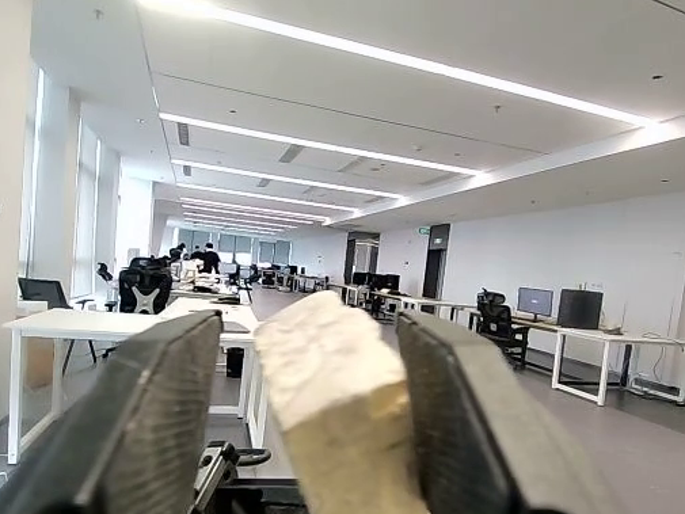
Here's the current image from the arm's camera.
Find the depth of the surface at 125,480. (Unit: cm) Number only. 5.4
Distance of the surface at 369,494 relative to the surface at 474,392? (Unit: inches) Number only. 1.4
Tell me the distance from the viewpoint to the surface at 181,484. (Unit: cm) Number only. 7.0
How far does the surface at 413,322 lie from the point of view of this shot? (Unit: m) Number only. 0.085
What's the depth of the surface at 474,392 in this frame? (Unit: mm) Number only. 62
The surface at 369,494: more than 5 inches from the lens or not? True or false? False.
